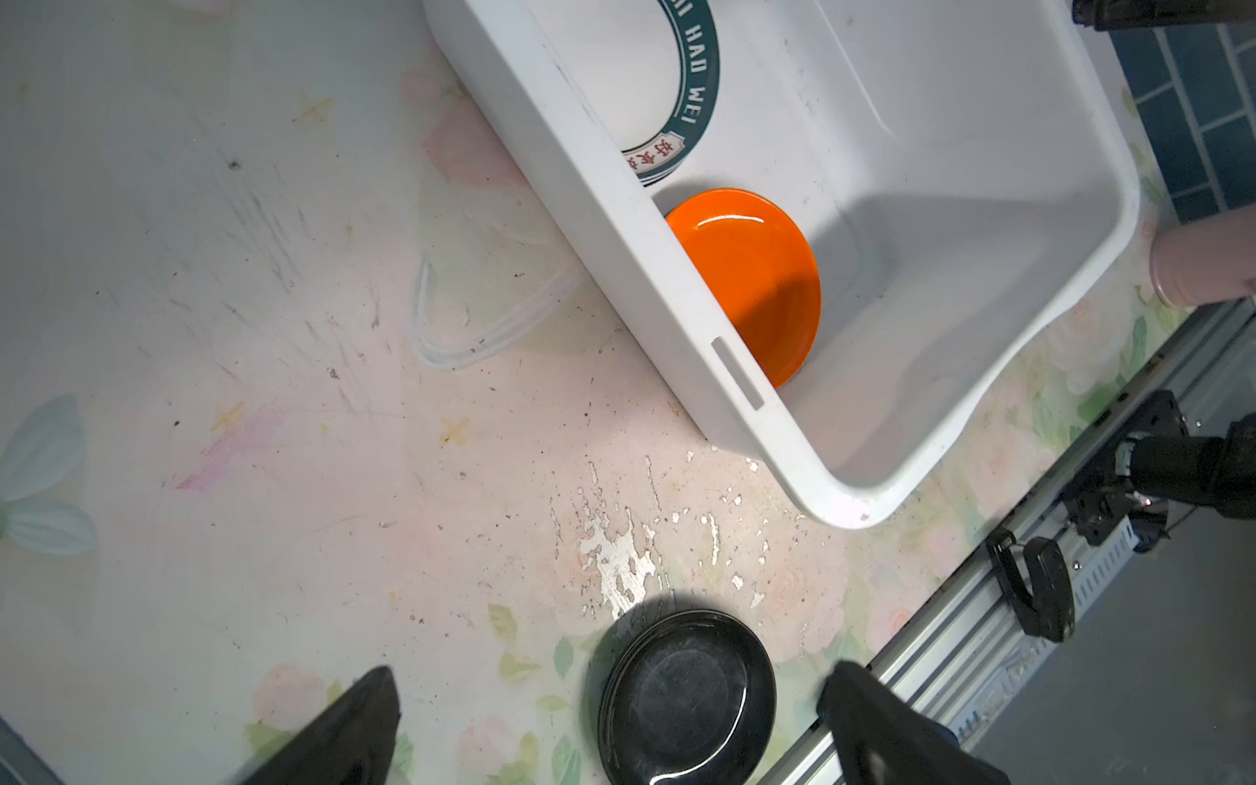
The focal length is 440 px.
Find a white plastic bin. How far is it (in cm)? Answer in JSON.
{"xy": [918, 121], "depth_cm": 34.0}
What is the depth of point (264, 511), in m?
0.28
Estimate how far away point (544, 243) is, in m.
0.33
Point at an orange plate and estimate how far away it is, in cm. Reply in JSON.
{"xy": [748, 249], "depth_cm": 34.7}
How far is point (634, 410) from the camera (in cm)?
34.7
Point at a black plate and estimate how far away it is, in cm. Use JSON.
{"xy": [687, 715], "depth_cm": 35.2}
